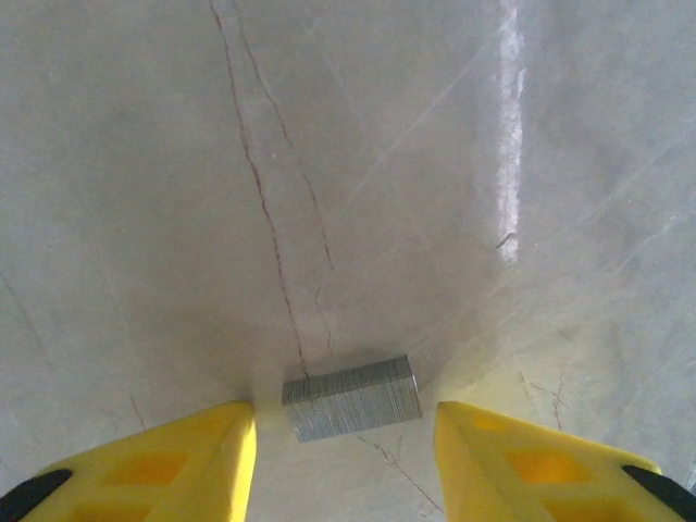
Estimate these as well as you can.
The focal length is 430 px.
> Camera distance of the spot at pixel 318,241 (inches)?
About 2.9in.
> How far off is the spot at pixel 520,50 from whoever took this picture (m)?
Maybe 0.061m.
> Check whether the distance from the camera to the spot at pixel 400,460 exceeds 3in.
Yep
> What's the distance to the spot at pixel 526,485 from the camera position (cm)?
5.8cm from the camera.
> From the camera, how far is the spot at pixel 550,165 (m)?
Maybe 0.069m.
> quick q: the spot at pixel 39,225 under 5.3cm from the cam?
Nope
